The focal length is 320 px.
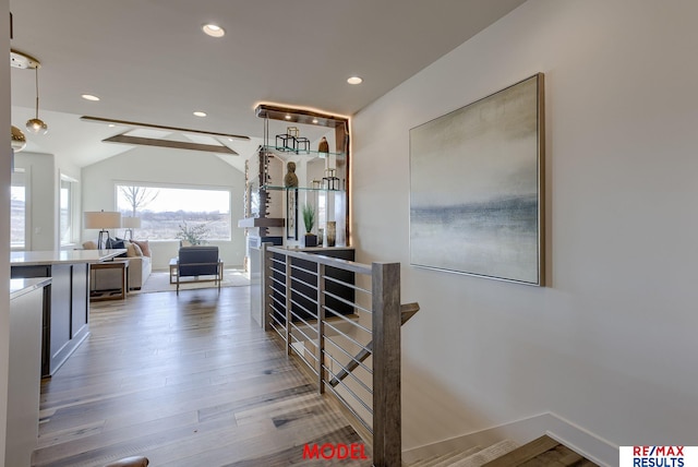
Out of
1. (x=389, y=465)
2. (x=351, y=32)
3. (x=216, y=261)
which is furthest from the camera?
(x=216, y=261)

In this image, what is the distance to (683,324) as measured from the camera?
4.27 ft

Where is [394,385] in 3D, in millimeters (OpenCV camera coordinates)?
(203, 683, 1455)

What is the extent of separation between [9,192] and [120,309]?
14.3 ft

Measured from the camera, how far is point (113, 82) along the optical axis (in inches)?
115

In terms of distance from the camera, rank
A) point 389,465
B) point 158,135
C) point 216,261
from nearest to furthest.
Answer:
1. point 389,465
2. point 216,261
3. point 158,135

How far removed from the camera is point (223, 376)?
2451mm

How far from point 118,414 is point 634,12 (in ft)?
11.3

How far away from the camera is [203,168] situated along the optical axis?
949 cm

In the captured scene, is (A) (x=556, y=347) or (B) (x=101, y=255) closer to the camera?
(A) (x=556, y=347)

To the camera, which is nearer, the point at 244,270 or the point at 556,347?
the point at 556,347

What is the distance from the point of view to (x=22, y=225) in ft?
20.2

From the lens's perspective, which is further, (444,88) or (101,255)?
(101,255)

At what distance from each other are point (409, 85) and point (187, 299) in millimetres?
4675

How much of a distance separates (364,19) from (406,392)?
3.01m

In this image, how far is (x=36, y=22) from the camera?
205cm

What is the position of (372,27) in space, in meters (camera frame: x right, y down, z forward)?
(0.16, -1.36, 2.15)

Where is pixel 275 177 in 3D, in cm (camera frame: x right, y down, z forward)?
(-167, -127, 733)

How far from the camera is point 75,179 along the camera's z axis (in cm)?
793

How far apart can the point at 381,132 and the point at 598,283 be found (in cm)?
235

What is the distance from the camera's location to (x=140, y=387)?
2.31m

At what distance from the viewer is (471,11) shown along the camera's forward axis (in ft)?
6.52

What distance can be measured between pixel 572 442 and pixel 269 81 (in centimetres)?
332
